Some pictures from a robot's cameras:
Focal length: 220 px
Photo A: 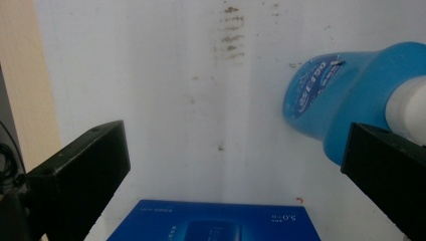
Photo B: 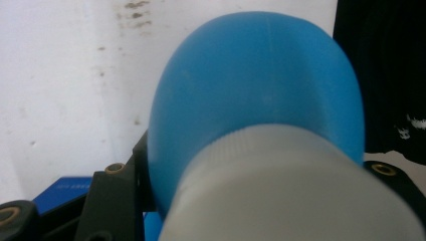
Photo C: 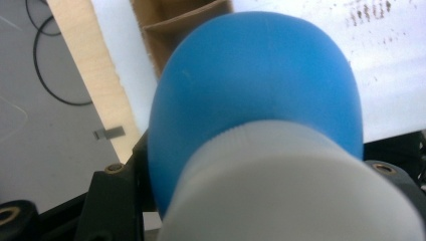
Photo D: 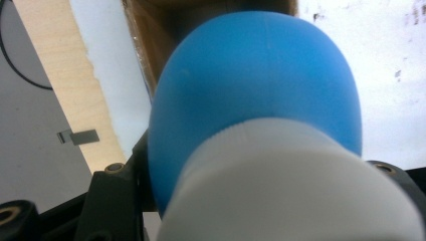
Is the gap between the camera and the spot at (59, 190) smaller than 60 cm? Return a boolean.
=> False
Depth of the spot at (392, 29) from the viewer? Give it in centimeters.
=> 28.1
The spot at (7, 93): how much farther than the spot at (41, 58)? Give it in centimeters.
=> 69.1
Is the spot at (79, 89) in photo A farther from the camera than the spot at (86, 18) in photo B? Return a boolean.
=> True
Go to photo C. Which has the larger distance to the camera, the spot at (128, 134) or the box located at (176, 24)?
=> spot at (128, 134)
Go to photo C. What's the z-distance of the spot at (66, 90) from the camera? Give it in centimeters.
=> 113.1
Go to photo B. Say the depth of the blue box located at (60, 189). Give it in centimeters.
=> 29.7
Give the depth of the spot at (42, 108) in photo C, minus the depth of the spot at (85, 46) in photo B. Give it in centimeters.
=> 90.0
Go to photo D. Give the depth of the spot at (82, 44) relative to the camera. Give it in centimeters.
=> 30.7
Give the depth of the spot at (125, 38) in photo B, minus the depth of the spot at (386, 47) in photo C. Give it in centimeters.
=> -11.0
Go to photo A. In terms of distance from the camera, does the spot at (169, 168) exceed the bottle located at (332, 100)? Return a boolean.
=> True
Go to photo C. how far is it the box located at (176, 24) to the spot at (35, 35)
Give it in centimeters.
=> 119.4
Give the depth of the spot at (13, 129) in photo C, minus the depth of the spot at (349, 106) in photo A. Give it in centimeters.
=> 108.3
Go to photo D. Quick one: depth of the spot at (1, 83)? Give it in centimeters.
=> 99.3
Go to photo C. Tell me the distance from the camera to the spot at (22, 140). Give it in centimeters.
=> 123.0
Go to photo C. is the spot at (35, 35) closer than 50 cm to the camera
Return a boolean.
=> False
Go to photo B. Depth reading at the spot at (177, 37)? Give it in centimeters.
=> 26.6
